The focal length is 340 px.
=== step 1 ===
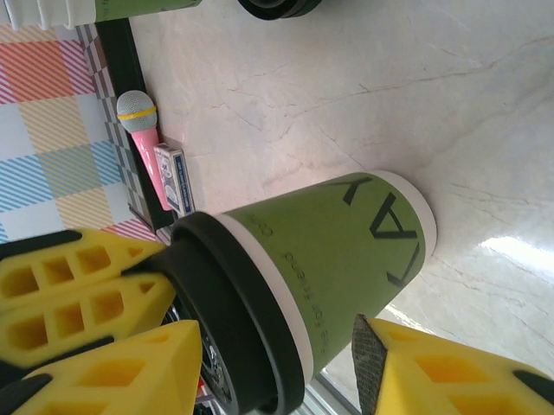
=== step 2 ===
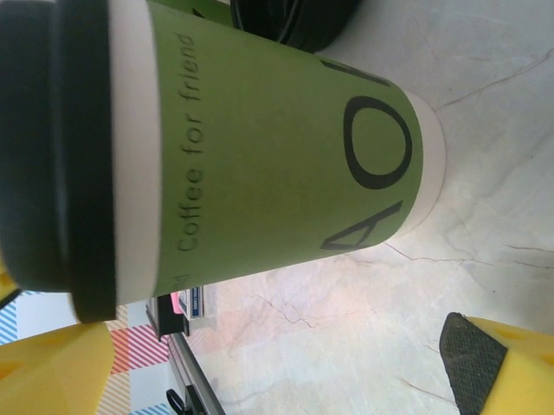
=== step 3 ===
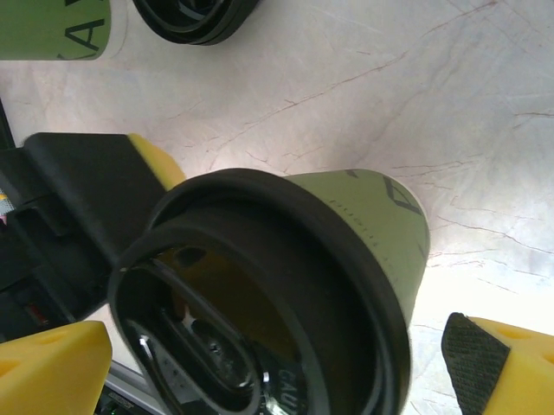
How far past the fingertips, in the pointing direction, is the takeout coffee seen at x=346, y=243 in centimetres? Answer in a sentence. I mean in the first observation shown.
The along-axis distance from the fingertips to the takeout coffee seen at x=346, y=243 works out to 4.6 cm.
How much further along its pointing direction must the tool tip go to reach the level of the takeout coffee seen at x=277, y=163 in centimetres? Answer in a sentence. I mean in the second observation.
Only counting the approach direction, the takeout coffee seen at x=277, y=163 is forward of the fingertip plane by 0.7 cm.
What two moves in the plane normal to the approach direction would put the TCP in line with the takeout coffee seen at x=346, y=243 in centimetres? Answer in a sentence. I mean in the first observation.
Aligning the claw with the takeout coffee seen at x=346, y=243 in the end effector's frame takes 2.7 cm right and 0.1 cm up.
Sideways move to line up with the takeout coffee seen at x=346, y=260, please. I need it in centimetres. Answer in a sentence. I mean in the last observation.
Laterally, the takeout coffee seen at x=346, y=260 lies away from the gripper tips by 1.4 cm right.
